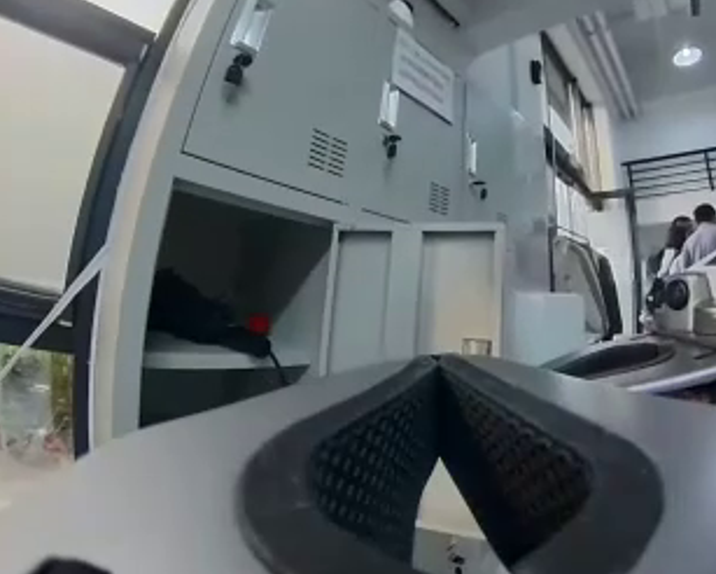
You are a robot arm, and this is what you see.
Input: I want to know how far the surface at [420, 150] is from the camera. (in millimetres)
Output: Around 686 mm.
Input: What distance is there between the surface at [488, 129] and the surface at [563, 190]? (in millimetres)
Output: Around 3364 mm.
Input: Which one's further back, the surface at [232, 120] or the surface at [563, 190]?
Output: The surface at [563, 190].
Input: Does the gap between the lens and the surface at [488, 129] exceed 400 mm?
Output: Yes.
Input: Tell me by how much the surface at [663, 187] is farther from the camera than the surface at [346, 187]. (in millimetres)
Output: Around 4131 mm.
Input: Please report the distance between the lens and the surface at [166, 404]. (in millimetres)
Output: Around 801 mm.
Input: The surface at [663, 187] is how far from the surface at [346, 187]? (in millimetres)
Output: Around 6997 mm.
